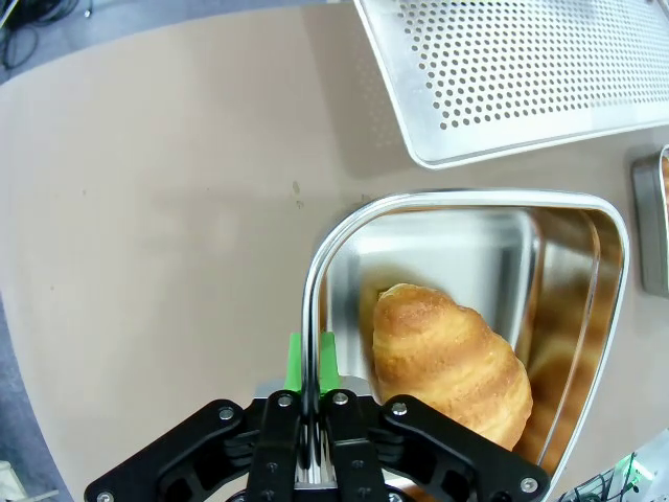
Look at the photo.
* **the spot at (x=396, y=156) camera distance:** 310 millimeters
* **the spot at (x=161, y=277) camera distance:** 297 millimeters
* **the spot at (x=537, y=157) camera distance:** 325 millimeters
